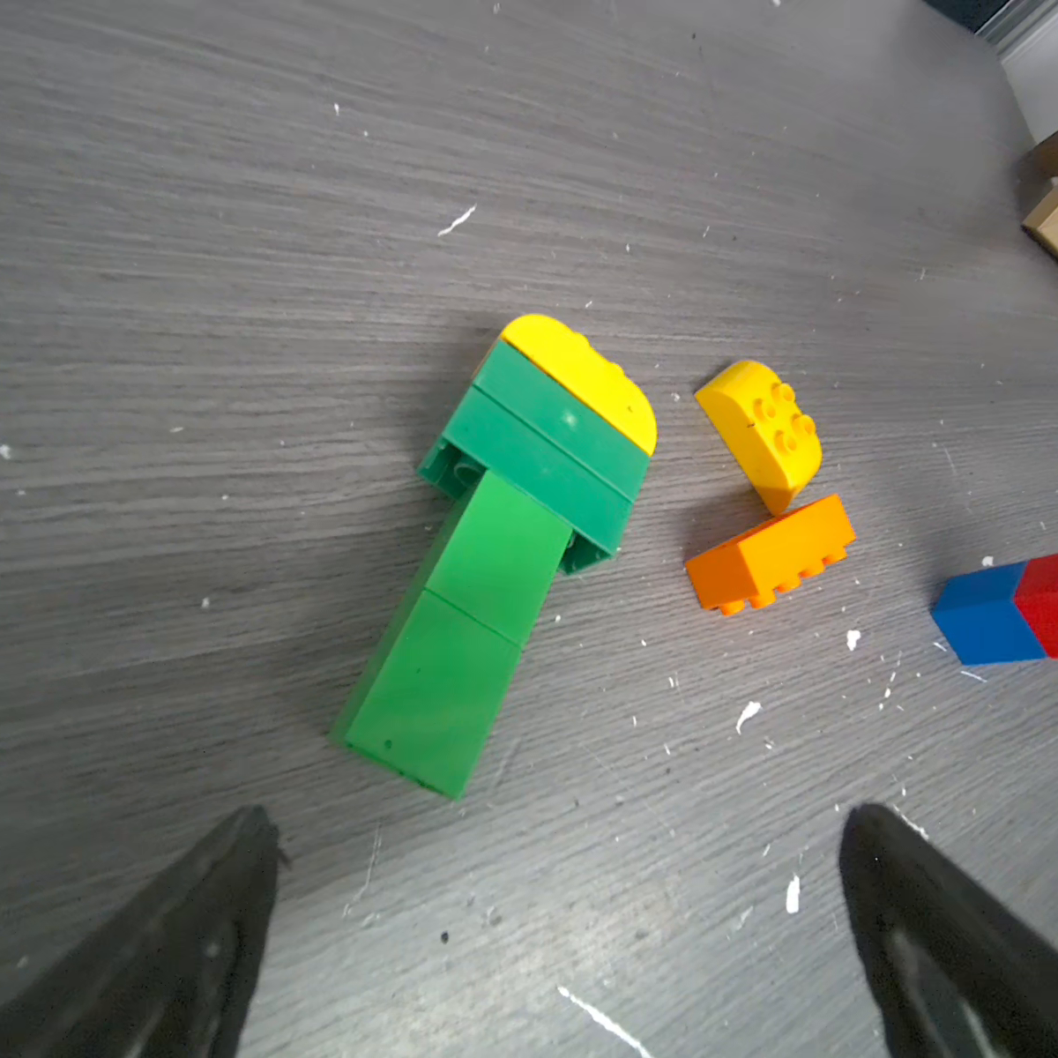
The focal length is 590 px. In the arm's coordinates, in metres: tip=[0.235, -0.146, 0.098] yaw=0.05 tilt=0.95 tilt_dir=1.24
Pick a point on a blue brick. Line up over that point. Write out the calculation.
Blue brick: at (977, 614)
Going straight down, the gripper lands at: (410, 812)
Error right in the image ≈ 0.264 m
Error up in the image ≈ 0.072 m
Image right, in the arm's axes = (cos(yaw), sin(yaw)) = (cos(0.05), sin(0.05)) = (0.999, 0.050)
Image up, in the arm's axes = (-sin(yaw), cos(yaw)) = (-0.050, 0.999)
Move = error right × image right + error up × image up = 0.264 × (0.999, 0.050) + 0.072 × (-0.050, 0.999) = (0.260, 0.085) m
Goal = tip + move = (0.235, -0.146) + (0.260, 0.085) = (0.495, -0.061) m
Length of the move = √(0.260² + 0.085²) = 0.274 m
Lined up already (within 0.02 m)? 0.274 ≥ 0.02, so no
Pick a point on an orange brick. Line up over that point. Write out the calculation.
Orange brick: at (754, 567)
Going straight down, the gripper lands at: (410, 812)
Error right in the image ≈ 0.107 m
Error up in the image ≈ 0.071 m
Image right, in the arm's axes = (cos(yaw), sin(yaw)) = (cos(0.05), sin(0.05)) = (0.999, 0.050)
Image up, in the arm's axes = (-sin(yaw), cos(yaw)) = (-0.050, 0.999)
Move = error right × image right + error up × image up = 0.107 × (0.999, 0.050) + 0.071 × (-0.050, 0.999) = (0.103, 0.076) m
Goal = tip + move = (0.235, -0.146) + (0.103, 0.076) = (0.338, -0.070) m
Length of the move = √(0.103² + 0.076²) = 0.128 m
Lined up already (within 0.02 m)? 0.128 ≥ 0.02, so no
